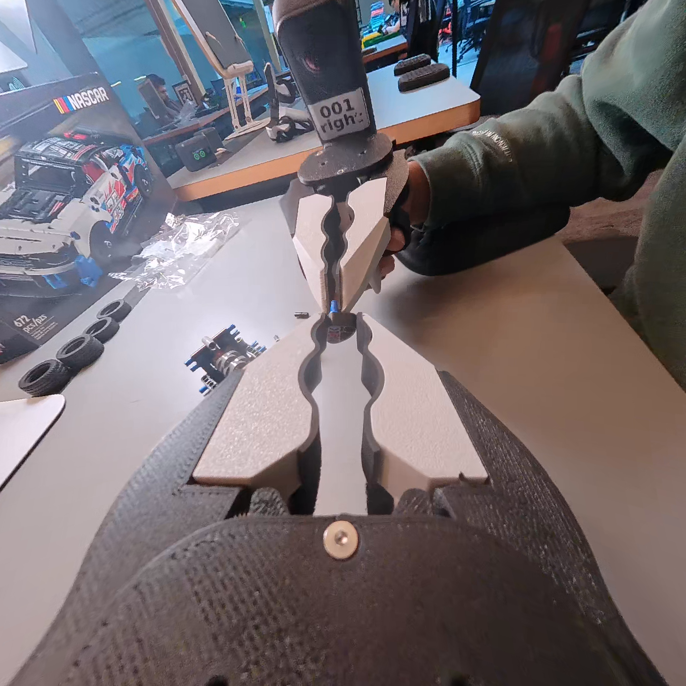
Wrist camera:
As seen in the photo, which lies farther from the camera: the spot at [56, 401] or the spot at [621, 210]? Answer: The spot at [621, 210]
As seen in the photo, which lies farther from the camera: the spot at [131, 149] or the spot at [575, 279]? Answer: The spot at [131, 149]
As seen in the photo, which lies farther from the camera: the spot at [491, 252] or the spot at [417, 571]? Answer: The spot at [491, 252]
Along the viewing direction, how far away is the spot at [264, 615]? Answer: 4.2 cm
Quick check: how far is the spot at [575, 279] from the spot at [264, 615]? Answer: 31.6 cm
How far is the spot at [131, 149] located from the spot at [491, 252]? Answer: 64.5 cm
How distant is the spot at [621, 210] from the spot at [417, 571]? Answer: 207.5 cm
